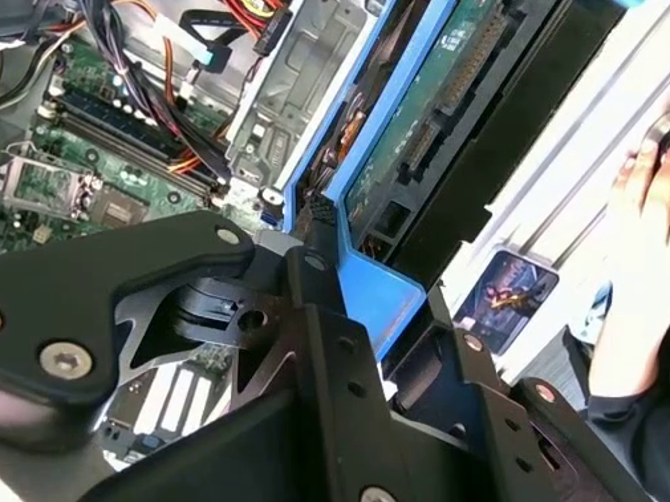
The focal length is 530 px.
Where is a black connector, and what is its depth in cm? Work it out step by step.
Location: (280, 20)
Edge pixels: (259, 55), (287, 10)
Size in pixels = √((287 − 259)² + (55 − 10)²) = 53 px
True size ≈ 2.4 cm
Depth = focal length × true size ÷ size in pixels = 530 × 2.4 ÷ 53 = 24.0 cm
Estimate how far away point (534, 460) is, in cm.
8.5
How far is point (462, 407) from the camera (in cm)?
10.2
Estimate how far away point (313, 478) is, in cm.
6.7
